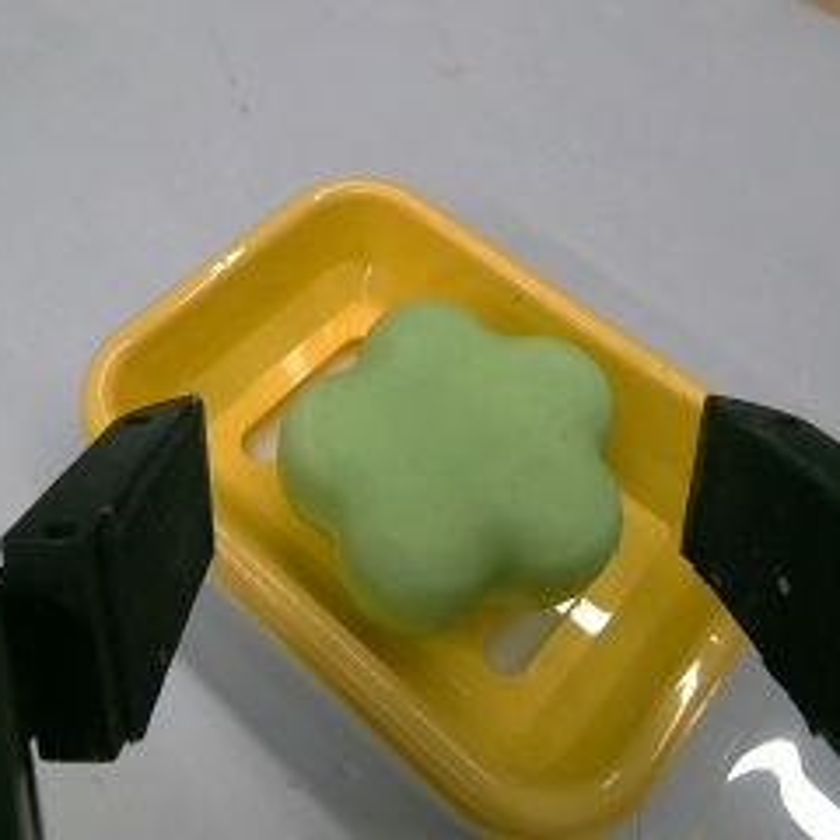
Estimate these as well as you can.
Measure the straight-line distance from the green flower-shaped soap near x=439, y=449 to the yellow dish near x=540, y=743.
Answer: 2 inches
